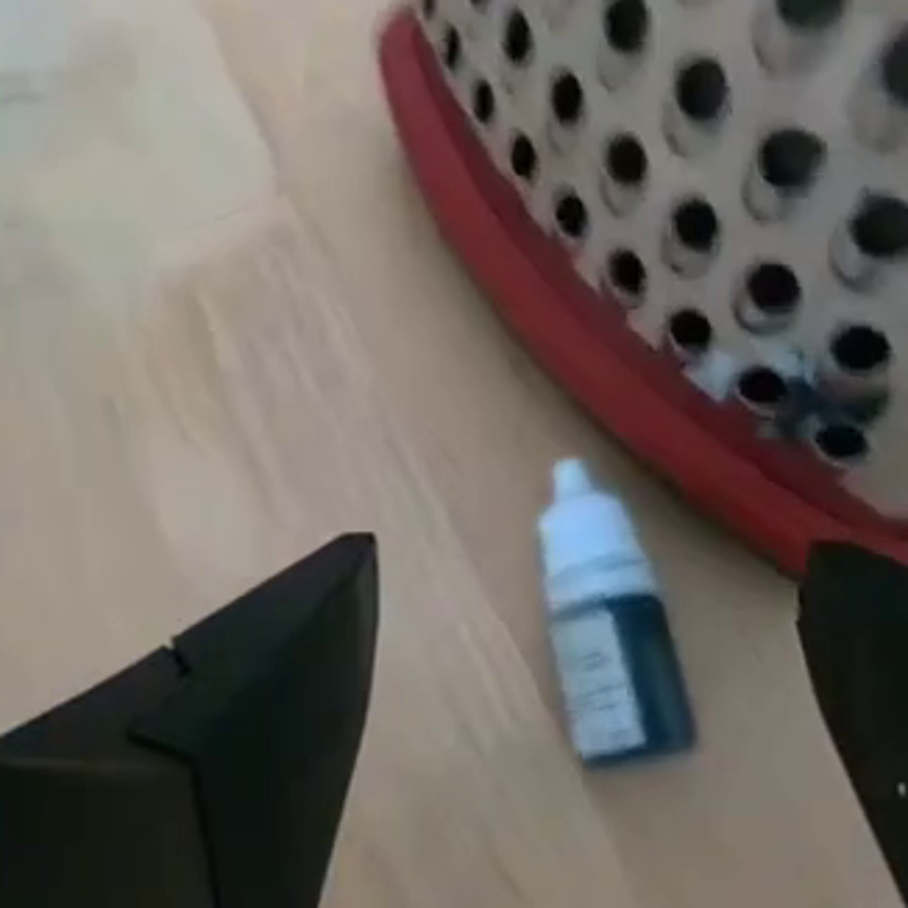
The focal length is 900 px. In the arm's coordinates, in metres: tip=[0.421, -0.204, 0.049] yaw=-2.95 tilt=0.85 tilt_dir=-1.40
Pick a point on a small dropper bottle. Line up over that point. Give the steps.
Small dropper bottle: pixel (633, 725)
Going straight down, the gripper lands at: (562, 625)
Gap right in the picture: about 0.009 m
Gap up in the picture: about -0.015 m
Picture right, in the arm's axes = (cos(yaw), sin(yaw)) = (cos(-2.95), sin(-2.95)) = (-0.982, -0.190)
Picture up, in the arm's axes = (-sin(yaw), cos(yaw)) = (0.190, -0.982)
Move = gap right * picture right + gap up * picture up = 0.009 * (-0.982, -0.190) + (-0.015) * (0.190, -0.982) = (-0.012, 0.013) m
Goal = tip + move = (0.421, -0.204) + (-0.012, 0.013) = (0.409, -0.191) m
Distance to move = sqrt((-0.012)^2 + 0.013^2) = 0.018 m
Already lined up (within 0.02 m)? 0.018 < 0.02, so yes
